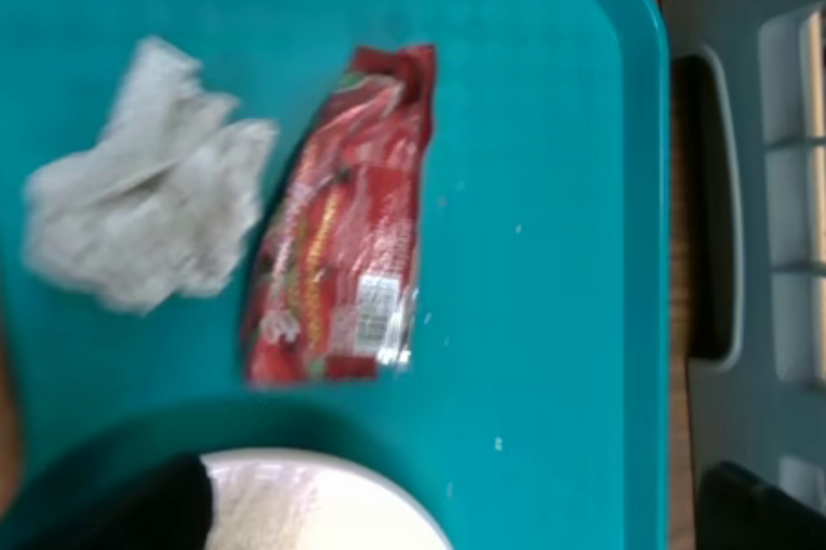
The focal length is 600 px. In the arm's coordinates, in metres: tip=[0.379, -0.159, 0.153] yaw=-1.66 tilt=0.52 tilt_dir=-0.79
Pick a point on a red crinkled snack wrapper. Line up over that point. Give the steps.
Red crinkled snack wrapper: pixel (331, 302)
Going straight down, the gripper lands at: (329, 342)
Gap right in the picture: about 0.001 m
Gap up in the picture: about 0.015 m
Picture right, in the arm's axes = (cos(yaw), sin(yaw)) = (cos(-1.66), sin(-1.66)) = (-0.089, -0.996)
Picture up, in the arm's axes = (-sin(yaw), cos(yaw)) = (0.996, -0.089)
Move = gap right * picture right + gap up * picture up = 0.001 * (-0.089, -0.996) + 0.015 * (0.996, -0.089) = (0.015, -0.002) m
Target = tip + move = (0.379, -0.159) + (0.015, -0.002) = (0.394, -0.161) m
Length of the move = sqrt(0.015^2 + (-0.002)^2) = 0.015 m
Already lined up (within 0.02 m)? 0.015 < 0.02, so yes
